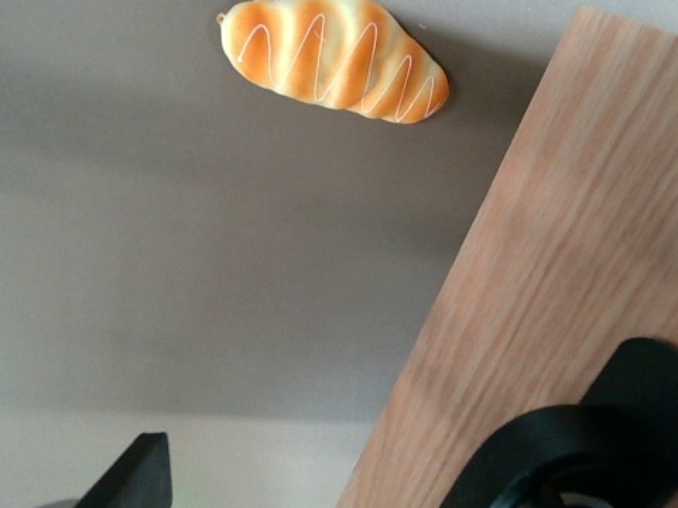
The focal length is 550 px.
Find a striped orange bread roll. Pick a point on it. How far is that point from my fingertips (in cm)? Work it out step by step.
Where the fingertips would meet: at (328, 413), depth ≈ 16.3 cm
Striped orange bread roll: at (334, 57), depth ≈ 28.7 cm
Forward = object depth - fingertip depth = 28.7 - 16.3 = 12.4 cm
Right of the fingertips ≈ -0.6 cm
Down from the fingertips ≈ -14.8 cm
Straight-line distance = sqrt(forward^2 + right^2 + down^2) = sqrt(12.4^2 + (-0.6)^2 + (-14.8)^2) = 19.3 cm
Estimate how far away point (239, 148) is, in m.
0.34
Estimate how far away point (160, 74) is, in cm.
30.7
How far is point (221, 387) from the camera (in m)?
0.44
